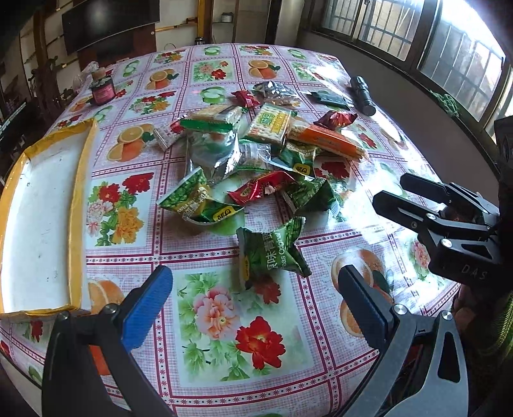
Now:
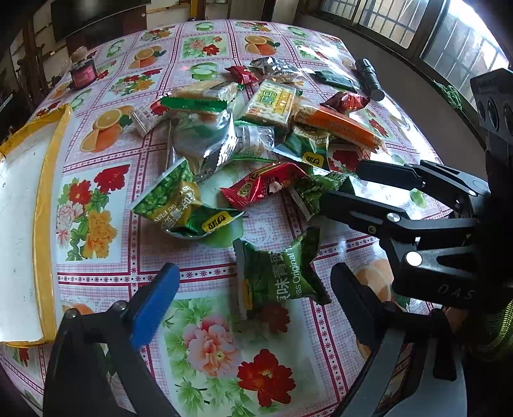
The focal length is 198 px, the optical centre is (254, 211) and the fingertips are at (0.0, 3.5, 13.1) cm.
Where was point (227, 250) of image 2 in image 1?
[231, 237]
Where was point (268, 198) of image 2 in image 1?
[264, 199]
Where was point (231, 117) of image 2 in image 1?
[236, 136]
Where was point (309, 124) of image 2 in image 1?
[300, 140]
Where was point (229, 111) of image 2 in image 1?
[234, 131]
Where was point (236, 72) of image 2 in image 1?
[241, 96]
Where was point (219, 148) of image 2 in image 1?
[226, 160]
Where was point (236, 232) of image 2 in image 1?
[239, 224]
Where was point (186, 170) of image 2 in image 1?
[201, 176]
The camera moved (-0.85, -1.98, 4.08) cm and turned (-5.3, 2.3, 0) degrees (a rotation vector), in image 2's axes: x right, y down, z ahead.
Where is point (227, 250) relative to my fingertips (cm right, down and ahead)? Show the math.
Same point in image 1: (231, 237)
Lens distortion: small
Corrected for the turn = (231, 237) rotated by (5.3, -2.3, 0) degrees = (223, 219)
Shift in y = 219 - 250 = -31 px
Pixels from centre = 219 - 211 = 8 px
Depth = (focal length · move down - pixels from centre · move ahead) / shift = (198 · (-1.98) - 8 · 4.08) / (-31) = (-392.04 - 32.64) / (-31) = -424.68 / (-31) = 13.7 cm
Right of the camera = (x - centre x) · depth / focal length = (227 - 254) · 13.7 / 198 = -1.9 cm
Down from the camera = (y - centre y) · depth / focal length = (250 - 211) · 13.7 / 198 = 2.7 cm
From the fingertips = (right, down, depth) - fingertips = (-1.9, 2.7, 13.7) - (0.0, 3.5, 13.1) = (-1.9, -0.8, 0.6) cm
Would the fingertips close on that exact spot? maybe
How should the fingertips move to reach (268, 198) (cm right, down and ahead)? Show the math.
Same point in image 1: (264, 199)
Lens distortion: small
Corrected for the turn = (264, 199) rotated by (5.3, -2.3, 0) degrees = (256, 180)
Shift in y = 180 - 198 = -18 px
Pixels from centre = 180 - 211 = -31 px
Depth = (focal length · move down - pixels from centre · move ahead) / shift = (198 · (-1.98) - (-31) · 4.08) / (-18) = (-392.04 - (-126.48)) / (-18) = -265.56 / (-18) = 14.8 cm
Right of the camera = (x - centre x) · depth / focal length = (268 - 254) · 14.8 / 198 = 1.0 cm
Down from the camera = (y - centre y) · depth / focal length = (198 - 211) · 14.8 / 198 = -1.0 cm
From the fingertips = (right, down, depth) - fingertips = (1.0, -1.0, 14.8) - (0.0, 3.5, 13.1) = (1.0, -4.5, 1.7) cm
Would the fingertips close on that exact spot? no
